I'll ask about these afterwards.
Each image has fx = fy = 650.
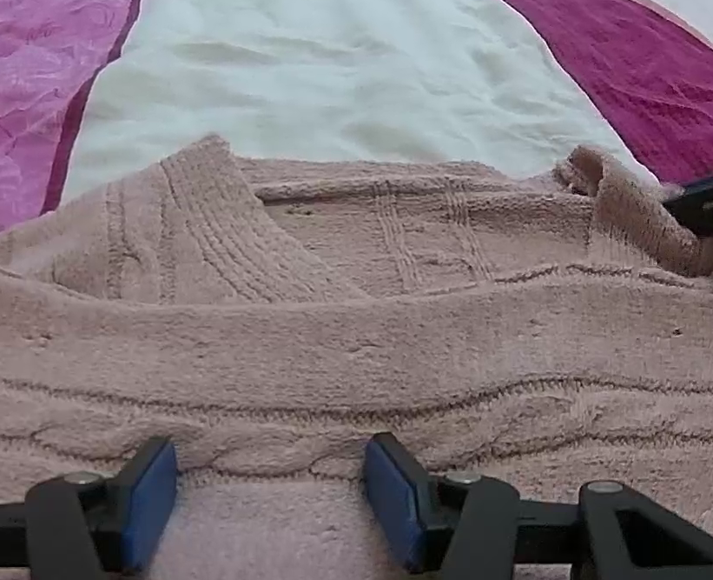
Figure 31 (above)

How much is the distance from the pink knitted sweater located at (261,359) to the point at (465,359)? roughly 5.3 cm
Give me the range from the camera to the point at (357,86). roughly 33.1 cm
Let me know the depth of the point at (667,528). roughly 8.2 cm
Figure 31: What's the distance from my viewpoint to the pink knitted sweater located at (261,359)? roughly 16.8 cm
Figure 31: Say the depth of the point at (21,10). roughly 46.5 cm
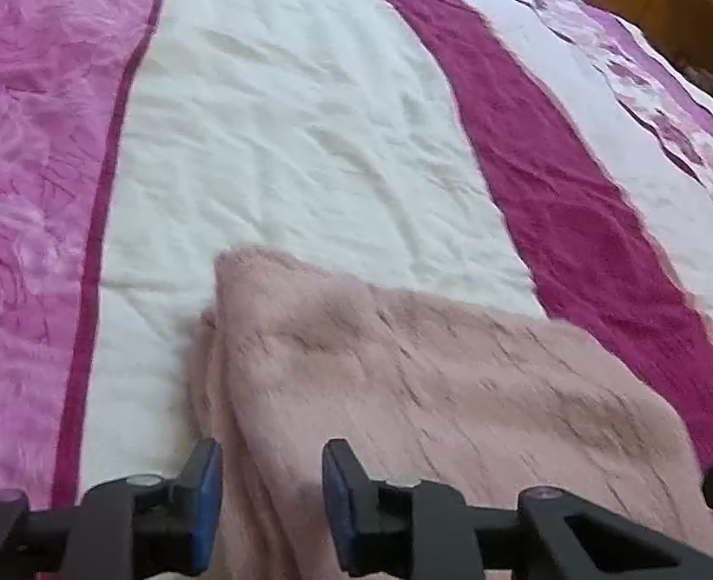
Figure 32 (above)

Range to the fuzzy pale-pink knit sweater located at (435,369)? roughly 26.2 cm
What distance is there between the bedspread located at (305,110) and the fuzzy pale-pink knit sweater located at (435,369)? roughly 26.4 cm
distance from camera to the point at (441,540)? roughly 8.5 cm
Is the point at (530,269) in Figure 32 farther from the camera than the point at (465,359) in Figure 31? yes
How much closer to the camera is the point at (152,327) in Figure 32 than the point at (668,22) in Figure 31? 21.4 cm
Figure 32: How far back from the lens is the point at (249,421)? roughly 18.5 cm
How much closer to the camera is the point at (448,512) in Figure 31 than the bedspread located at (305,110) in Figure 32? 35.5 cm
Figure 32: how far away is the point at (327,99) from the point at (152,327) roughly 27.9 cm
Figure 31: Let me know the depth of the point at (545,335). roughly 17.2 cm
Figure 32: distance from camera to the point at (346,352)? roughly 23.8 cm
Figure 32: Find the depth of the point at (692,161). roughly 80.9 cm
